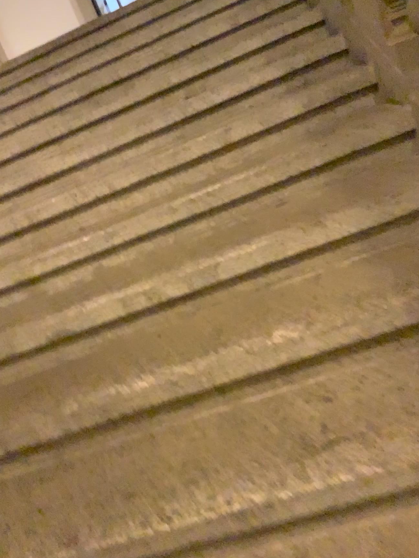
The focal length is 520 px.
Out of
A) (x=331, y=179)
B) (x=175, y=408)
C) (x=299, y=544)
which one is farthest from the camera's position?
(x=331, y=179)

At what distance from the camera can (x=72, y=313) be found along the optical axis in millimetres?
1749

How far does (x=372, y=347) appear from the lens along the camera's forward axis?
1364 millimetres

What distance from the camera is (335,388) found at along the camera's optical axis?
4.17ft

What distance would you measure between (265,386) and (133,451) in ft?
1.27

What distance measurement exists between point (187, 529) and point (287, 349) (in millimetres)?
479

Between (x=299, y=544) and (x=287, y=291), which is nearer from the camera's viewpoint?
(x=299, y=544)

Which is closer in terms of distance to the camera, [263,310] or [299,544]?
[299,544]

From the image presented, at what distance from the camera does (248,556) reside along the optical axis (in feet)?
3.62

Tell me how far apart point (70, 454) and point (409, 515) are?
2.91ft

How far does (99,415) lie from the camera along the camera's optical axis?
142 cm

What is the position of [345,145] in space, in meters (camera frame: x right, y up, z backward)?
(0.47, 0.47, -1.82)

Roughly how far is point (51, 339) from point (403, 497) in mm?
1166

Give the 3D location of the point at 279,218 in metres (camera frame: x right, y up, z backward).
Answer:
(0.23, 0.20, -1.72)

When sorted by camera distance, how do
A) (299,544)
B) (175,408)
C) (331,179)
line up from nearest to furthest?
1. (299,544)
2. (175,408)
3. (331,179)

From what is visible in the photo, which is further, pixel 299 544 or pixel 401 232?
pixel 401 232

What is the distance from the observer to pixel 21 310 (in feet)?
6.01

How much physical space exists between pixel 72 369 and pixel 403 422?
98 cm

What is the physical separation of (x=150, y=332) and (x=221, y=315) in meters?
0.23

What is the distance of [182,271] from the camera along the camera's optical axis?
168cm

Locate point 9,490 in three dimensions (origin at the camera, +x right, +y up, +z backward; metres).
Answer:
(-0.54, -0.58, -1.40)

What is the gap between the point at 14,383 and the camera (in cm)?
165

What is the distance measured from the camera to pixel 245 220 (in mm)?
1778
